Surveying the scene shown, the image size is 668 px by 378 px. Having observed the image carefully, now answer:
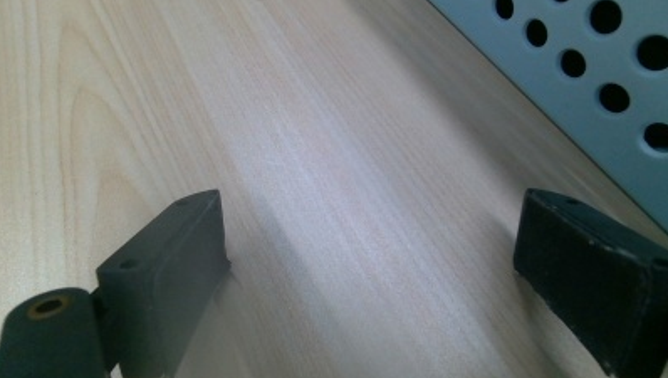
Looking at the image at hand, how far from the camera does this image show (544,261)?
78mm

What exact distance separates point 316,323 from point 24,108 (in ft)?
0.428

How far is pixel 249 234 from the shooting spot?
106 millimetres

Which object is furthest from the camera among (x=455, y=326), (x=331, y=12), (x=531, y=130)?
(x=331, y=12)

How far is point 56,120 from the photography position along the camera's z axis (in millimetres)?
129

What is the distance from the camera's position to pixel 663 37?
3.22 inches

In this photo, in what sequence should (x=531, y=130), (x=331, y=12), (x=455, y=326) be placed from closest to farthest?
1. (x=455, y=326)
2. (x=531, y=130)
3. (x=331, y=12)

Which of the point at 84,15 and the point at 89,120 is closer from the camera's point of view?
the point at 89,120

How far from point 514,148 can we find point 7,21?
20.9cm

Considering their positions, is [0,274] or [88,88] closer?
[0,274]

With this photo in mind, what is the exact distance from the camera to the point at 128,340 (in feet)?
0.202

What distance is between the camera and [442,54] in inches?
5.48

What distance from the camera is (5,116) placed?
0.426 feet

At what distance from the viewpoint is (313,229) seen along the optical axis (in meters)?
0.107

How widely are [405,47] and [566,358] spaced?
0.114 m

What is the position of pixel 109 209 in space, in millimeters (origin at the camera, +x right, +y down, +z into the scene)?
(-69, 6, 112)

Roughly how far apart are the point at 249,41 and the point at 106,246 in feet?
0.301

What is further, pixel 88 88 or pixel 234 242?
pixel 88 88

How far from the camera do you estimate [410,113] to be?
12.6 cm

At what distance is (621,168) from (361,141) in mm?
76

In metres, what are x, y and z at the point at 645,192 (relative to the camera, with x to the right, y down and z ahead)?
(0.086, 0.001, 0.099)

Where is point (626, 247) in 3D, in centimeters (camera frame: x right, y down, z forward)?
(5.1, 1.0, 6.2)
